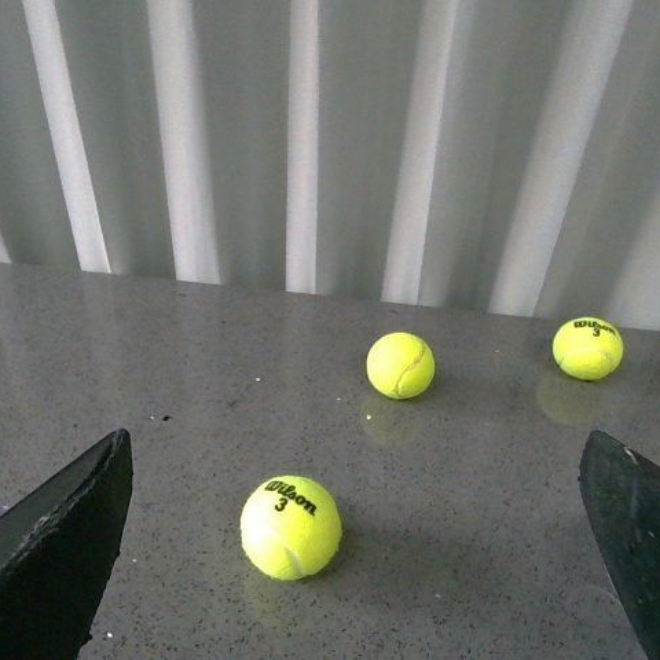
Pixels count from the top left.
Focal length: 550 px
How far is the tennis ball at (292, 525) from where the picture was taken? Reply in plain English.
Answer:
Along the camera's viewing axis, the tennis ball at (292, 525) is 34.5 centimeters out.
Judging by the image, how wide do you think the tennis ball at (292, 525) is? Reply in plain English.
Answer:
In reality, the tennis ball at (292, 525) is 6.6 centimeters wide.
How far is the tennis ball at (292, 525) away from the lettered ball at (587, 344)? Reply in plain English.
Answer:
The distance of the tennis ball at (292, 525) from the lettered ball at (587, 344) is about 40.1 centimeters.
